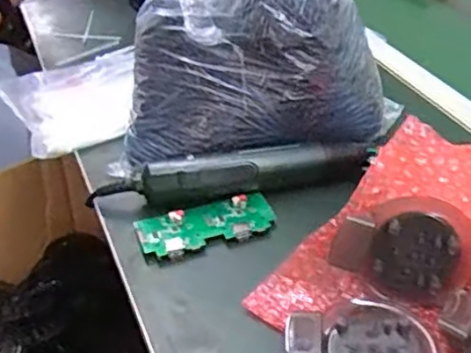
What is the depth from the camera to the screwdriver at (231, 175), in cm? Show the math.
Opposite edges: (88, 196), (372, 155)
Physical size parallel to the image plane ≈ 26.0 cm
Size in pixels = √((372 − 88)² + (196 − 155)²) = 287 px
Focal length ≈ 630 px
Distance = focal length × physical size / size in pixels = 630 × 26.0 / 287 = 57.1 cm
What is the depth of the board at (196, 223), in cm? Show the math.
Opposite edges: (139, 244), (273, 210)
Physical size parallel to the image plane ≈ 12.0 cm
Size in pixels = √((273 − 139)² + (244 − 210)²) = 138 px
Distance = focal length × physical size / size in pixels = 630 × 12.0 / 138 = 54.8 cm
